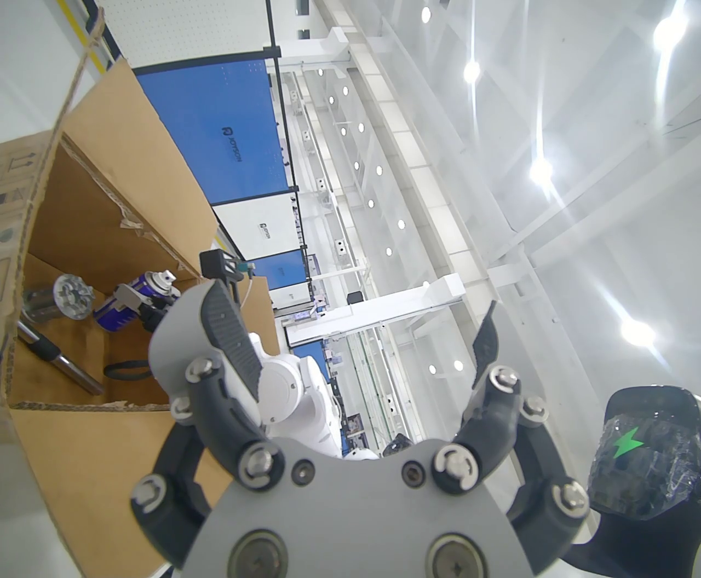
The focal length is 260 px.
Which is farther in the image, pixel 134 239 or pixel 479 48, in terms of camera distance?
pixel 479 48

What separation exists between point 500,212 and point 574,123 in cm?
155.0

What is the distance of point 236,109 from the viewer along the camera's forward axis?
2104 mm

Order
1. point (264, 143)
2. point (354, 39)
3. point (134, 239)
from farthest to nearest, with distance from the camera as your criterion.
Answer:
1. point (354, 39)
2. point (264, 143)
3. point (134, 239)

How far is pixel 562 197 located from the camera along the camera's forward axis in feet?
11.62

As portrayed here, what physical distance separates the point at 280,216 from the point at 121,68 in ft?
11.32

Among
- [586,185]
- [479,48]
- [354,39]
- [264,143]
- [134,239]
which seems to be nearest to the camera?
[134,239]

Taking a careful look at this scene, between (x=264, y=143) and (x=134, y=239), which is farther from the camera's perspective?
(x=264, y=143)

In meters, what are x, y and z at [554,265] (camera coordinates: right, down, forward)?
(2.972, -0.348, 3.870)

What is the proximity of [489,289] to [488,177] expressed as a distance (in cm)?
201.6

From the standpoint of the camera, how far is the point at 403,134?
553.0cm

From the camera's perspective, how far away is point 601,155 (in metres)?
2.98

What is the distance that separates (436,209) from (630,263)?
310.6 cm

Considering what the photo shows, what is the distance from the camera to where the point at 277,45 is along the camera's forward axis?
1786 mm

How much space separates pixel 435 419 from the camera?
628.8 cm

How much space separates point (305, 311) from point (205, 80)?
16.736 feet

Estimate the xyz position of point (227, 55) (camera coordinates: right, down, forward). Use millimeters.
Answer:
(-922, -1650, 1738)

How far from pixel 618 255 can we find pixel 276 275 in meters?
5.12

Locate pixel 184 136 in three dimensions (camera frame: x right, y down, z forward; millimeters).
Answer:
(-1507, -1327, 2182)

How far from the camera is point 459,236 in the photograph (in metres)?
5.11

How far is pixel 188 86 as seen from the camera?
1.84 metres

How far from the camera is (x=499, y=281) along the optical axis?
4696mm

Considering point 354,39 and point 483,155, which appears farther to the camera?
point 354,39
